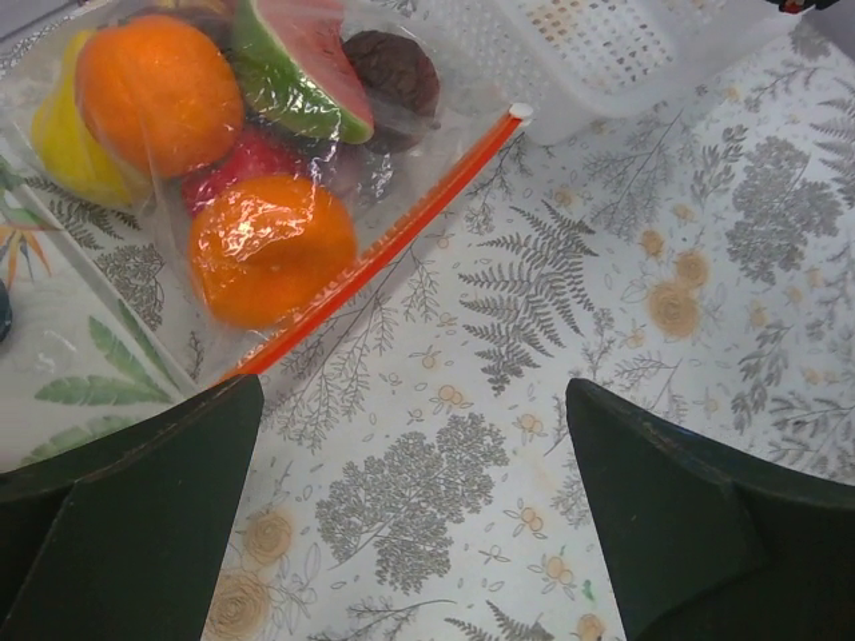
If you stood in front of the camera looking at it, would the orange ball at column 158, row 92 be on your left?
Answer: No
Would at least one of these be false in the camera view: 'the orange ball is right of the gripper', 'the gripper is left of the orange ball'?
Answer: Yes
